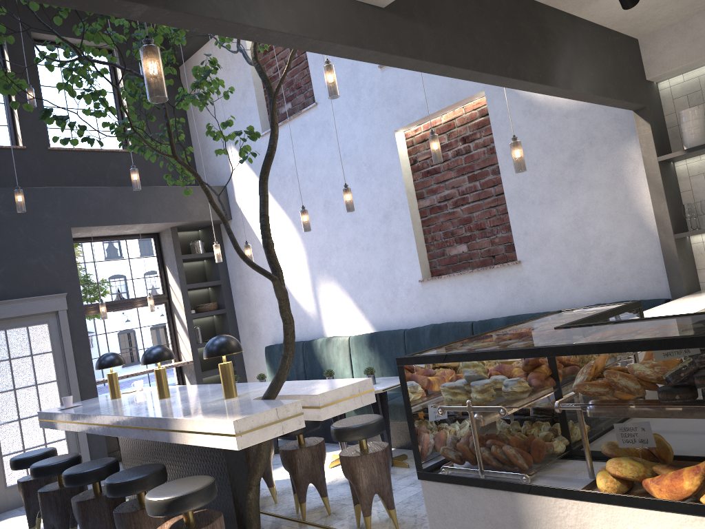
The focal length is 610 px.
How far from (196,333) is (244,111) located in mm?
3180

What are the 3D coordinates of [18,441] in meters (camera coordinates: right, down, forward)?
(-3.63, 1.85, 6.62)

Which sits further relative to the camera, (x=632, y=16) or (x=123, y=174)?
(x=123, y=174)

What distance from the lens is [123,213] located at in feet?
25.6

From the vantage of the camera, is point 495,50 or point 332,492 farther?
point 332,492

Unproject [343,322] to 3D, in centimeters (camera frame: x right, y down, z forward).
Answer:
(-10, 62, 731)

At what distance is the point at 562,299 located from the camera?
521 centimetres

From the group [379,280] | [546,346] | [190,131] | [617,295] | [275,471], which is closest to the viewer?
[546,346]

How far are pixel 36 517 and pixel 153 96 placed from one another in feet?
14.2

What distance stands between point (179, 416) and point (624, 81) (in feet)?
11.7

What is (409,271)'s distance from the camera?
6460mm

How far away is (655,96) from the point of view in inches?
174

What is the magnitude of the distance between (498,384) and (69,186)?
766 cm

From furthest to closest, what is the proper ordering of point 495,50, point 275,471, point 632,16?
1. point 275,471
2. point 632,16
3. point 495,50

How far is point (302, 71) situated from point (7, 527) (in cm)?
588

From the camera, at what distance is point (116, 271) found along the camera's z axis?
8.40 metres

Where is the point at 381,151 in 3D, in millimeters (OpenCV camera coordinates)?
(315, -1274, 6573)

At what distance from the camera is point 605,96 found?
151 inches

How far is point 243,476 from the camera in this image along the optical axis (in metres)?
4.07

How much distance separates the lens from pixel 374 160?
6661 mm

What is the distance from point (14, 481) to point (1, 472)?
0.18m

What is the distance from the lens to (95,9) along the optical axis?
177cm
